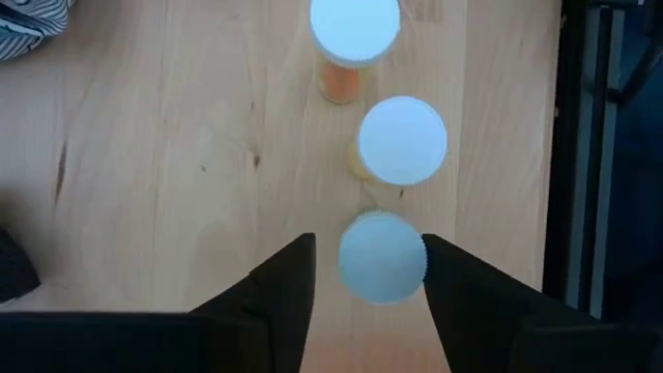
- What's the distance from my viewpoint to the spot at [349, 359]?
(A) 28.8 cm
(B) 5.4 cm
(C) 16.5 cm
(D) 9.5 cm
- (C)
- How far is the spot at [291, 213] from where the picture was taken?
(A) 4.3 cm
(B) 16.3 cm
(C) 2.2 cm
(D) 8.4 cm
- (B)
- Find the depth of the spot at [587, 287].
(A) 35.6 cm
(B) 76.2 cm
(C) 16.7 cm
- (C)
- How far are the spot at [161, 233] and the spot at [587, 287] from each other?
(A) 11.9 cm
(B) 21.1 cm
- (B)
